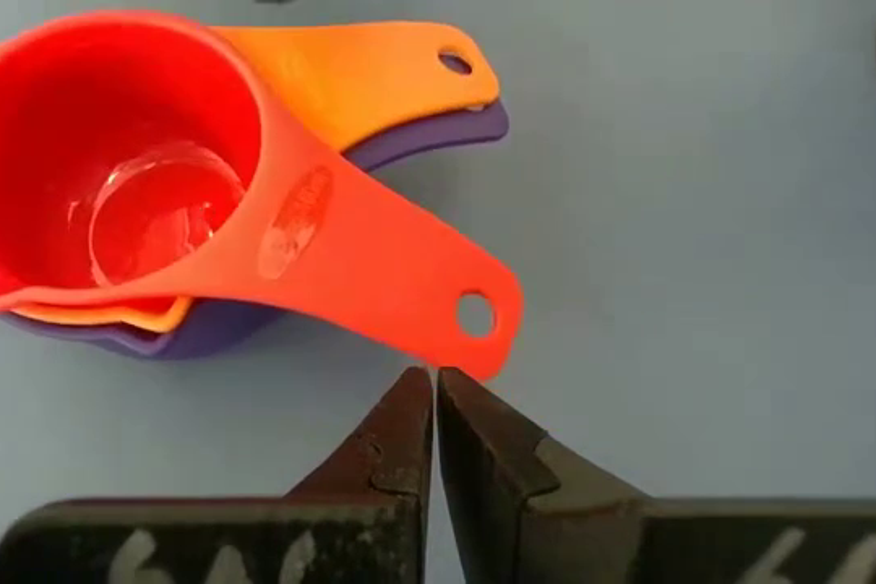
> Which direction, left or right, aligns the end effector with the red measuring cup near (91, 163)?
left
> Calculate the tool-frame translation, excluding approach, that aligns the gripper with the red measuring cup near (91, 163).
left by 91 millimeters; up by 41 millimeters
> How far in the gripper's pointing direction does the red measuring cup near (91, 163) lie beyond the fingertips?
51 millimeters
